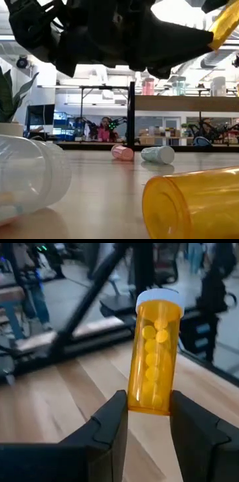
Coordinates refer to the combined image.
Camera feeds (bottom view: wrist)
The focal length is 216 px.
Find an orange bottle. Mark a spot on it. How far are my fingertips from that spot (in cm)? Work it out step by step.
Where the fingertips would meet: at (152, 401), depth ≈ 11.0 cm
Orange bottle: at (151, 352), depth ≈ 10.1 cm
Ahead = object depth - fingertip depth = 10.1 - 11.0 = -0.9 cm
Right of the fingertips ≈ -0.1 cm
Down from the fingertips ≈ -2.5 cm
Straight-line distance = √(ahead² + right² + down²) = √((-0.9)² + (-0.1)² + (-2.5)²) = 2.7 cm
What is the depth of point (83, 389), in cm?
35.6
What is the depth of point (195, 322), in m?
0.574
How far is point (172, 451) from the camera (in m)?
0.244
